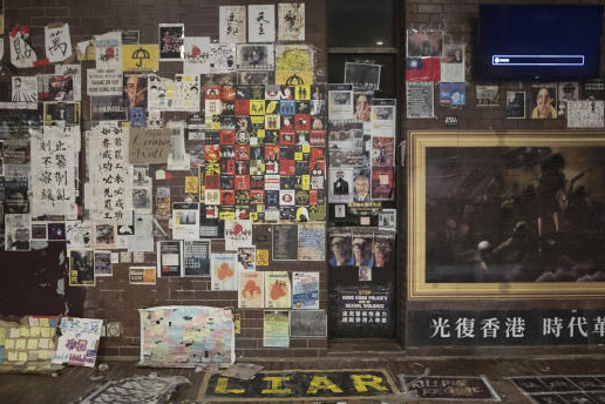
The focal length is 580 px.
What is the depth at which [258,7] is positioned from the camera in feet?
18.3

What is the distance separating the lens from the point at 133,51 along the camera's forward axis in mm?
5538

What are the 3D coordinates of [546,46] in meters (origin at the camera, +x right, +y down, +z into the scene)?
(2.28, -1.47, 5.64)

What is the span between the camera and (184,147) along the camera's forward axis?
18.3 feet

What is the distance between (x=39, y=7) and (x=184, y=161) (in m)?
2.08

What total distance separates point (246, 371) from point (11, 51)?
386cm

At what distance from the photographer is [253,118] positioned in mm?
5603

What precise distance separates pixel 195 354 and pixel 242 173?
1820 millimetres

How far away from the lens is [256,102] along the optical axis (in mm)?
5594

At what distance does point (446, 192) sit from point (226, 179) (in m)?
2.17

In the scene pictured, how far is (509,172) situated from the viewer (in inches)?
231

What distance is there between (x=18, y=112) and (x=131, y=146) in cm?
119

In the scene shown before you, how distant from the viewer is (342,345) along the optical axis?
5.89 meters

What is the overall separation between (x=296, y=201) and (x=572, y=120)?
2850 mm

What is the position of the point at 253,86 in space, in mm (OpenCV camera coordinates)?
(-486, -1123, 5589)

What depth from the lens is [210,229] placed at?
5621 mm

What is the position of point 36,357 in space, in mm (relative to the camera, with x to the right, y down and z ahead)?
(-2581, 1505, 5404)

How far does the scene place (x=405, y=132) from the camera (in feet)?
19.0
